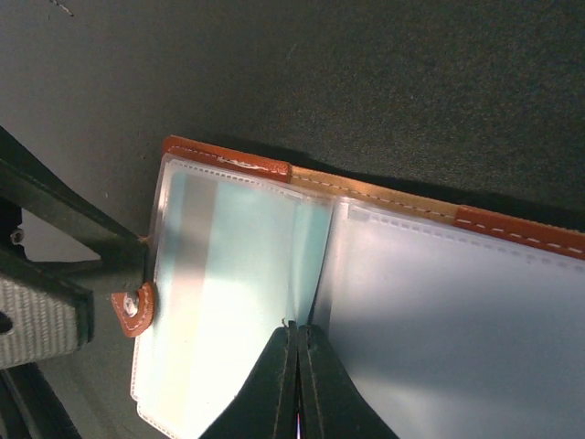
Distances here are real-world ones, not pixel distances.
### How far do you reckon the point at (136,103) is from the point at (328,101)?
About 9.5 cm.

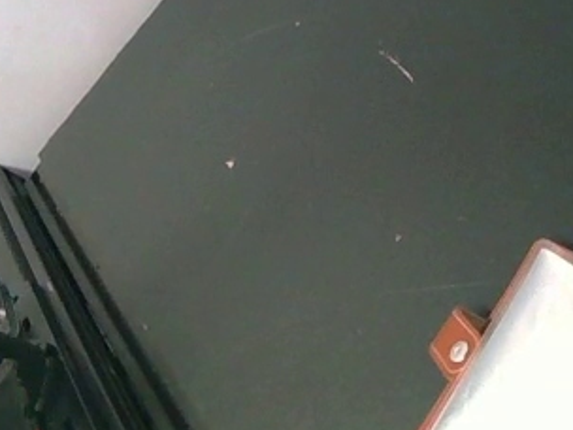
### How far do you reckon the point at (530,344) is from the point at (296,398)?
About 12.6 cm.

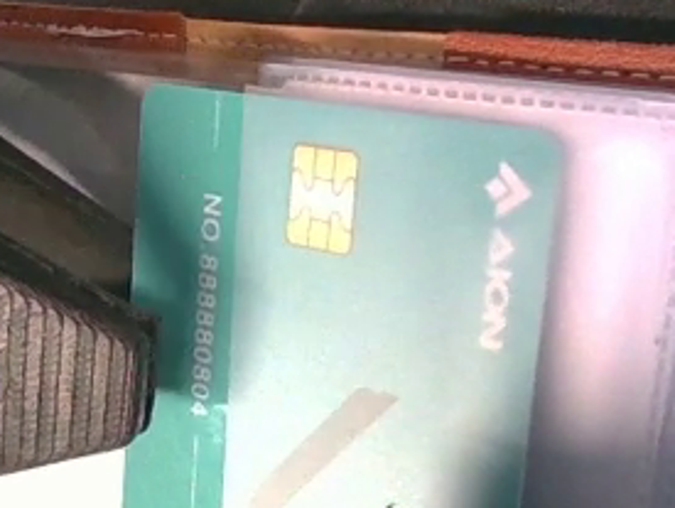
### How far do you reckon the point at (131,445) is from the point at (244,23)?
About 5.6 cm.

